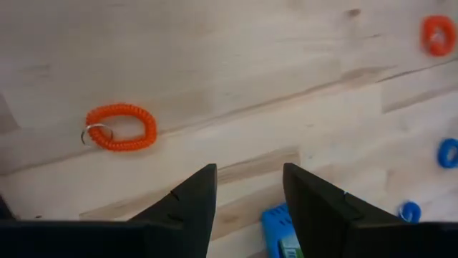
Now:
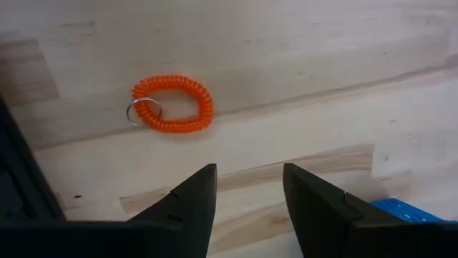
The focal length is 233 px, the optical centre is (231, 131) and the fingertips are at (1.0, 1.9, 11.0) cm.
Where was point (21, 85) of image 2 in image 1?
out of view
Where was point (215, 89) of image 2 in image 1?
[156, 112]
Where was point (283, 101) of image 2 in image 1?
[216, 117]
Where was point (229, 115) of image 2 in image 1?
[170, 132]
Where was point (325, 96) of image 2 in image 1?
[250, 110]
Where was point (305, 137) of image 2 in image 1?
[241, 144]
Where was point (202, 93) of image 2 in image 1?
[145, 116]
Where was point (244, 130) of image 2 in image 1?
[186, 143]
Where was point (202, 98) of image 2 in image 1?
[147, 120]
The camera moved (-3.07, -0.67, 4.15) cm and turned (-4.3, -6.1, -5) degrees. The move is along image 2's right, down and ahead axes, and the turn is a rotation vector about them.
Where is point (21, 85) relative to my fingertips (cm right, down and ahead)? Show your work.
Same point in image 1: out of view, so can't triangulate
Estimated depth ≈ 15.2 cm
Right of the camera ≈ -13.9 cm
Down from the camera ≈ -3.0 cm
From the fingertips = (right, down, depth) - fingertips = (-13.9, -3.0, 15.2) - (1.0, 1.9, 11.0) = (-14.9, -4.9, 4.2) cm
Is that point where the fingertips would close? no
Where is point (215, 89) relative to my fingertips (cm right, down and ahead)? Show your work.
Same point in image 1: (156, 112)
Lens distortion: small
With the camera's turn undone = (156, 112) rotated by (4.3, 6.1, 5) degrees = (185, 90)
Parallax in x = 185 - 215 = -30 px
Pixels from centre = 185 - 231 = -46 px
Depth = (focal length · move right - pixels from centre · move ahead) / parallax = (233 · (-3.07) - (-46) · 4.15) / (-30) = (-715.31 - (-190.9)) / (-30) = -524.41 / (-30) = 17.5 cm
Right of the camera = (x - centre x) · depth / focal length = (215 - 231) · 17.5 / 233 = -1.2 cm
Down from the camera = (y - centre y) · depth / focal length = (89 - 131) · 17.5 / 233 = -3.2 cm
From the fingertips = (right, down, depth) - fingertips = (-1.2, -3.2, 17.5) - (1.0, 1.9, 11.0) = (-2.2, -5.1, 6.5) cm
Is that point where the fingertips would close? no
